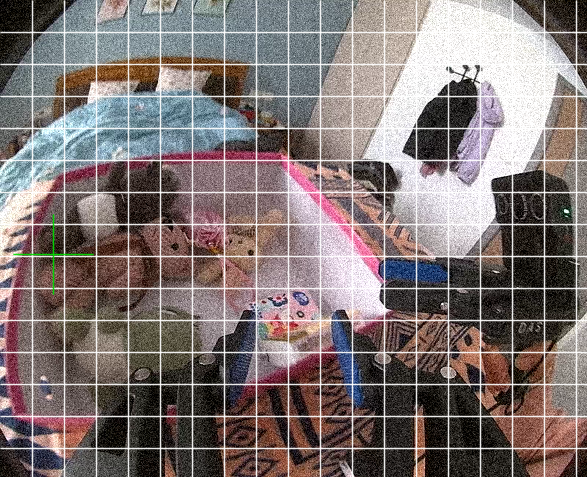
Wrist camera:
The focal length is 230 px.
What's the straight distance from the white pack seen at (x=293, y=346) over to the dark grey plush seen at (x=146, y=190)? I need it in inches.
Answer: Approx. 7.0 inches.
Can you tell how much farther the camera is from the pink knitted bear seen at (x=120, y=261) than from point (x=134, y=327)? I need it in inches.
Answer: Approx. 1.3 inches.
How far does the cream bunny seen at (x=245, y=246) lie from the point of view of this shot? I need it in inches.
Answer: Approx. 9.5 inches.
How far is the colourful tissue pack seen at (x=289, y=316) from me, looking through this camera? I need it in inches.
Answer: Approx. 8.2 inches.
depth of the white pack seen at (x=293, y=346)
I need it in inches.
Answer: Approx. 5.6 inches.
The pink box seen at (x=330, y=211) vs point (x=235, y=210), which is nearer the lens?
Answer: The pink box seen at (x=330, y=211).
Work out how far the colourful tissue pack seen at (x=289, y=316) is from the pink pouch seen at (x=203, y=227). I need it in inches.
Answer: Approx. 4.8 inches.
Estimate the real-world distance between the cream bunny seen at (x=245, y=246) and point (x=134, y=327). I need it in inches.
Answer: Approx. 5.7 inches.
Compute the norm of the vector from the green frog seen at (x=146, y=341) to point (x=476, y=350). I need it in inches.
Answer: Approx. 18.8 inches.
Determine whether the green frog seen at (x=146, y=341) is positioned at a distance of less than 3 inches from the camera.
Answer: No.
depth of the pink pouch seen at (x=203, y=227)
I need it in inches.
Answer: Approx. 8.5 inches.
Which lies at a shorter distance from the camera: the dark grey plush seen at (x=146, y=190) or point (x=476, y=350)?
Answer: The dark grey plush seen at (x=146, y=190).
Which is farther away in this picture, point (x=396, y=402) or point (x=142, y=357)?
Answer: Point (x=142, y=357).
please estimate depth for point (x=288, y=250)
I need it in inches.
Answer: Approx. 11.6 inches.
